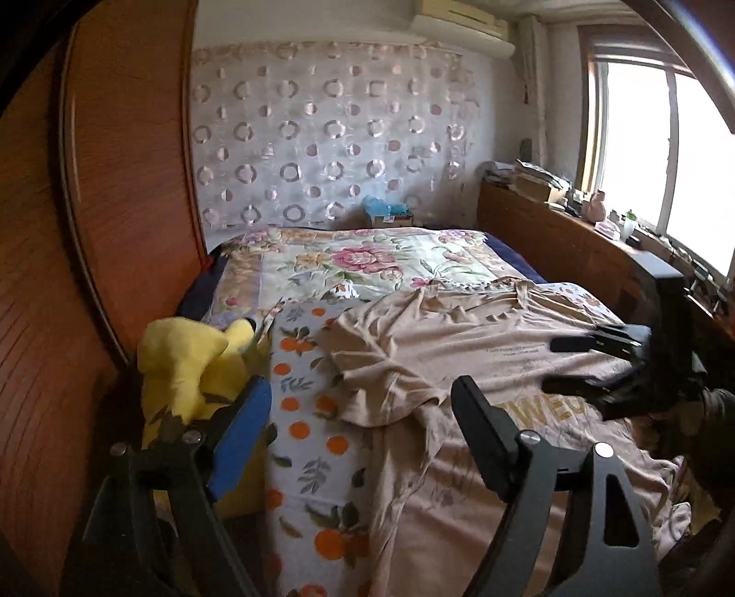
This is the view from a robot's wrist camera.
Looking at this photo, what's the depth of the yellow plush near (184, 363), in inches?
13.7 in
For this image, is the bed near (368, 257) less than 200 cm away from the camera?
Yep
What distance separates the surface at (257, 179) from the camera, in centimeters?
169.9 cm
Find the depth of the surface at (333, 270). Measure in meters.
1.060 m
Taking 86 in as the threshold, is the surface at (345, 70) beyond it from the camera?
Nope
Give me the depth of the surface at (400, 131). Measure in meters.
1.703 m
